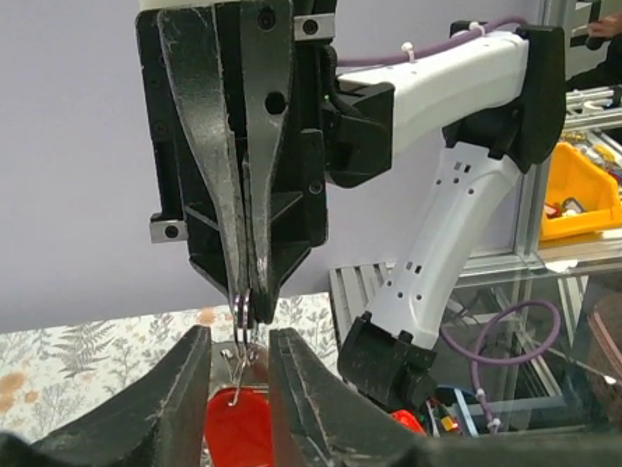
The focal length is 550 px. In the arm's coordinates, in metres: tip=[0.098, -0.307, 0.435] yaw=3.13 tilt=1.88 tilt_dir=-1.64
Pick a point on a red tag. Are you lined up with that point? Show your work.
Red tag: pixel (238, 431)
Going straight down, the gripper lands at: (244, 380)
Gap right in the image ≈ -0.004 m
Gap up in the image ≈ -0.007 m
Image right, in the arm's axes = (cos(yaw), sin(yaw)) = (cos(3.13), sin(3.13)) = (-1.000, 0.012)
Image up, in the arm's axes = (-sin(yaw), cos(yaw)) = (-0.012, -1.000)
Move = gap right · image right + gap up · image up = -0.004 · (-1.000, 0.012) + (-0.007) · (-0.012, -1.000) = (0.004, 0.007) m
Goal = tip + move = (0.098, -0.307) + (0.004, 0.007) = (0.102, -0.300) m
Length of the move = √(0.004² + 0.007²) = 0.008 m
Lined up (within 0.02 m)? 0.008 < 0.02, so yes
